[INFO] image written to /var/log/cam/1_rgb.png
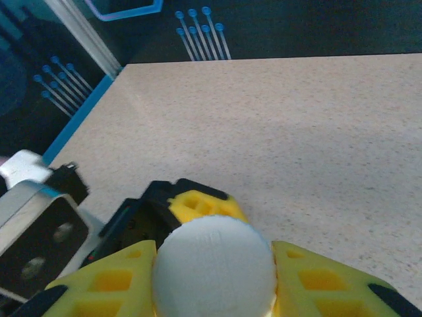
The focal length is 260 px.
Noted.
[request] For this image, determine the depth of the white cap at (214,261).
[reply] 8.0 centimeters
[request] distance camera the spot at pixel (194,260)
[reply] 7.7 centimeters
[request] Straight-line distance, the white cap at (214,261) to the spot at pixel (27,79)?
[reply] 78.8 centimeters
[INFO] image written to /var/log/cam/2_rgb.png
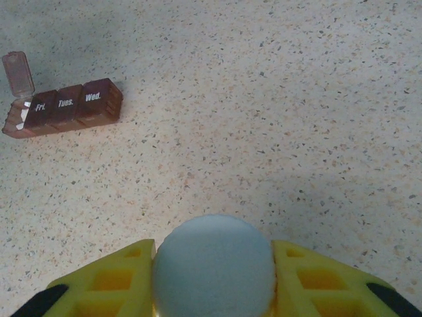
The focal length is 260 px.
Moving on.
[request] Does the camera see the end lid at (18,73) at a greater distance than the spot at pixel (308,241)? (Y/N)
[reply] Y
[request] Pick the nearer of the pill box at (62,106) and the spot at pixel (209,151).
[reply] the spot at pixel (209,151)
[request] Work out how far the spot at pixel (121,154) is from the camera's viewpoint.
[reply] 21.6 centimeters
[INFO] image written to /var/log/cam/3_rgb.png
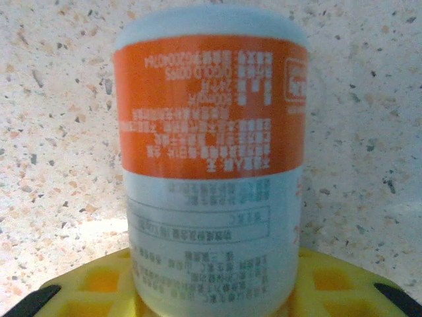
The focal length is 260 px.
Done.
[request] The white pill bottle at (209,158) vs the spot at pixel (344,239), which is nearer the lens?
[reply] the white pill bottle at (209,158)
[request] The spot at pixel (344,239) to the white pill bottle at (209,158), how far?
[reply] 7.0 centimeters
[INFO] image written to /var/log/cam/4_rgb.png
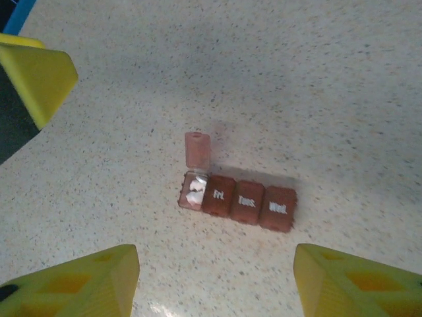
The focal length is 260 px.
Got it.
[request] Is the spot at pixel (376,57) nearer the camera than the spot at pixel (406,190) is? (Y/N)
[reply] N
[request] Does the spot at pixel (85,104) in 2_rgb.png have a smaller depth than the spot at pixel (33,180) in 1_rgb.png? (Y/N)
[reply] N
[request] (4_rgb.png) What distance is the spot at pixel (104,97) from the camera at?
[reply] 37.3 centimeters
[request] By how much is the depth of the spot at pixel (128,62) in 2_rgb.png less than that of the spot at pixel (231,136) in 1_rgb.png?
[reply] 24.1 centimeters
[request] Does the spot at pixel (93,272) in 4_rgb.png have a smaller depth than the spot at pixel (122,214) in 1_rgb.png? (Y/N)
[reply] Y
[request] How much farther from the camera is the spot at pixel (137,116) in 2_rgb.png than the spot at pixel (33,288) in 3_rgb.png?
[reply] 11.8 centimeters
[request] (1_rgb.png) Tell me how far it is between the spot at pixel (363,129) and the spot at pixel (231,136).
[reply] 22.3 centimeters
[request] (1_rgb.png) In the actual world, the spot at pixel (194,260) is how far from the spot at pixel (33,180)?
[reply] 9.6 centimeters
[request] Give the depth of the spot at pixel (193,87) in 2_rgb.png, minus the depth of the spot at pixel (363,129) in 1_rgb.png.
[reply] -18.7 centimeters
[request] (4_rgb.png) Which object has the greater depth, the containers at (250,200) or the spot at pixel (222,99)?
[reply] the spot at pixel (222,99)
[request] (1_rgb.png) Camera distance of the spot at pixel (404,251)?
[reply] 30.4 centimeters
